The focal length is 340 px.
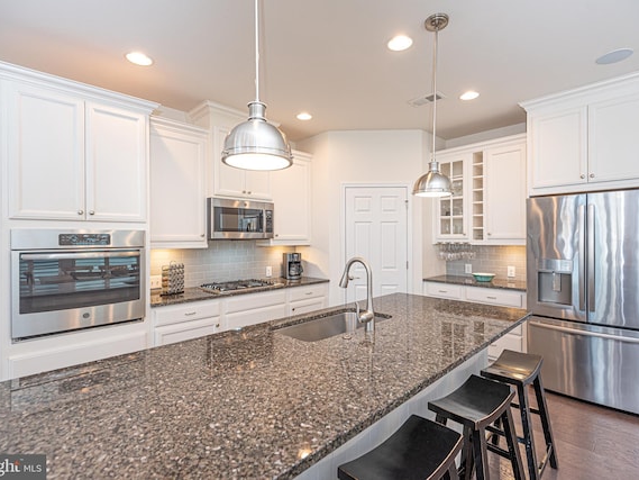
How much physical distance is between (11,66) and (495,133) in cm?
442

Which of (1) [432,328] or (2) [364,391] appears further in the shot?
(1) [432,328]

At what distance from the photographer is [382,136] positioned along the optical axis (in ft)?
13.2

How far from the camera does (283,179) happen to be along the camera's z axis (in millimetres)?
3944

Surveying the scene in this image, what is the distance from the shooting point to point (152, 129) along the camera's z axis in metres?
2.90

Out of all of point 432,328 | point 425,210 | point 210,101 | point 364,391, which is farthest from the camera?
point 425,210

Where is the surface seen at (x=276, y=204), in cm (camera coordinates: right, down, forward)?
(-49, -42, 391)

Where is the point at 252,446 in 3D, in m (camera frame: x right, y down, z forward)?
(-0.16, 0.48, 0.79)

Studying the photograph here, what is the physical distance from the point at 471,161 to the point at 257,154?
3.31 metres

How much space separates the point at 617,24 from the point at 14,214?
3814mm

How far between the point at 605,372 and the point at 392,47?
299 cm

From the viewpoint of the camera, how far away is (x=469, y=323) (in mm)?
1908

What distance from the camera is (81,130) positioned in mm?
2352

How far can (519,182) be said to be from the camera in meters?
3.46

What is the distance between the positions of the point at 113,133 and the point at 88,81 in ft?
2.28

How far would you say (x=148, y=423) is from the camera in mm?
896

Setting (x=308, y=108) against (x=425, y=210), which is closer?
(x=308, y=108)

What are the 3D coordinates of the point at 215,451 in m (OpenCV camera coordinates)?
(-0.24, 0.48, 0.78)

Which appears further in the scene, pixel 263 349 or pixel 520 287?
pixel 520 287

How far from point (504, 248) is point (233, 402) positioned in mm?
3837

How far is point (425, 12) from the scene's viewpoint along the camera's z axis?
6.27 ft

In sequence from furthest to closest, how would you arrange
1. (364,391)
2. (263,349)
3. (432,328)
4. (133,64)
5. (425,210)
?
(425,210) → (133,64) → (432,328) → (263,349) → (364,391)

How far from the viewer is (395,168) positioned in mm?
3989
